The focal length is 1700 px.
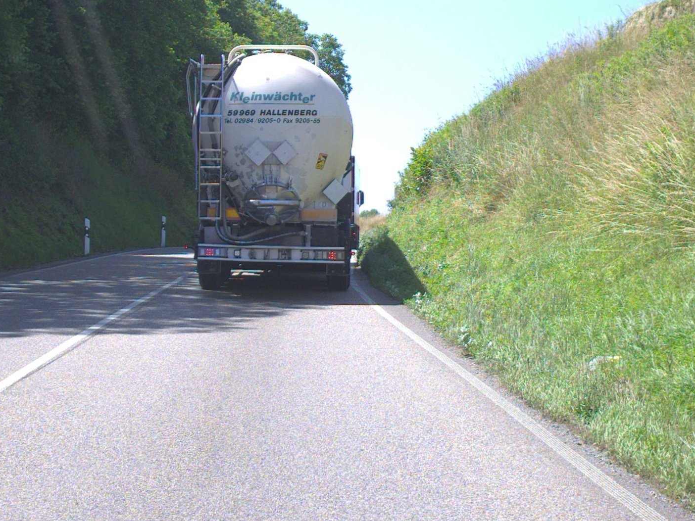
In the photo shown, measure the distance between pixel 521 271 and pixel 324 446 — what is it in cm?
1339

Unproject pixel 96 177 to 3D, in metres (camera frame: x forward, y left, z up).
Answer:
(52.27, 7.77, 2.54)

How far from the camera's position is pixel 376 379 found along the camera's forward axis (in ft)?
51.0

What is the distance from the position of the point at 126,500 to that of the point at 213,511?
0.53 metres

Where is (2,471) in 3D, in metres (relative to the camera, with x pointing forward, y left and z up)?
(9.94, 2.03, -1.23)

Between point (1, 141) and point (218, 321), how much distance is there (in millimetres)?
21815

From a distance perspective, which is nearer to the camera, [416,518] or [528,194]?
[416,518]

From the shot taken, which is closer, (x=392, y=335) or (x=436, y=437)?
(x=436, y=437)

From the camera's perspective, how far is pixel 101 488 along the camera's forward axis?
30.7 ft

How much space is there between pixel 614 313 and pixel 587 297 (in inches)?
69.9

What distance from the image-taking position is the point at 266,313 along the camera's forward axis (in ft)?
76.3

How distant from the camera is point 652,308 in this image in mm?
16409

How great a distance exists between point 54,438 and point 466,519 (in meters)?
3.71

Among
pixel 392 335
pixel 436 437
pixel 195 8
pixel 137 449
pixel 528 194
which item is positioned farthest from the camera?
pixel 195 8

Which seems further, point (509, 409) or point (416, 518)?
point (509, 409)

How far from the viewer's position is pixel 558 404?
1292cm

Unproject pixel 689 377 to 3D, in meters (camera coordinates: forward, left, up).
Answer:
(12.80, -2.57, -0.87)

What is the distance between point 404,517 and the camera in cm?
870

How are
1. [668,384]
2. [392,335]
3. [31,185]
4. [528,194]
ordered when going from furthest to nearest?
[31,185], [528,194], [392,335], [668,384]

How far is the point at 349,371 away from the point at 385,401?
2.21 meters

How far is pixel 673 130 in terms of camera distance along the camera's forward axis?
24.1 m

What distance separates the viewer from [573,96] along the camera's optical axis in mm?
31886

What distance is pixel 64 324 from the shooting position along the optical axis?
68.1 ft
